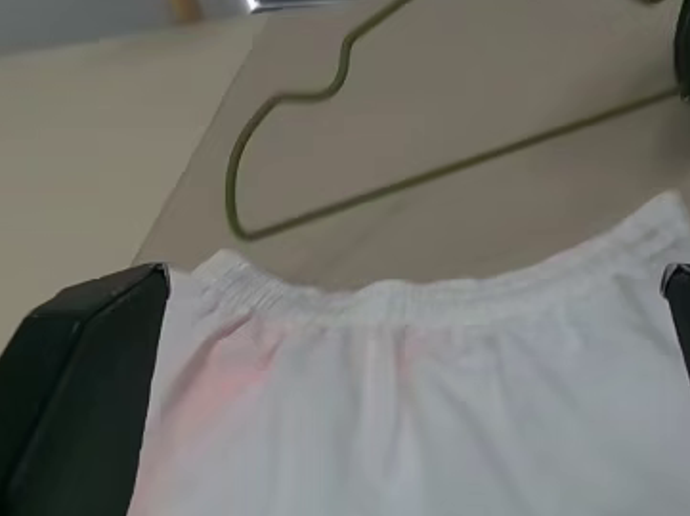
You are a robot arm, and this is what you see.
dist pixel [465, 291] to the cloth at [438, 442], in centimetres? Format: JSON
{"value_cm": 9.0}

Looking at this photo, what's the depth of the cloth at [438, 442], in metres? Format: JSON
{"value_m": 0.279}

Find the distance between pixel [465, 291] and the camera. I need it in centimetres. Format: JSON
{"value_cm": 34.9}

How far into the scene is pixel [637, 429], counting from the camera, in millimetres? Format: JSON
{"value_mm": 262}

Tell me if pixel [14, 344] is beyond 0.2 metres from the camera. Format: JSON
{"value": false}

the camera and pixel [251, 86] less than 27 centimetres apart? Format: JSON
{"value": false}

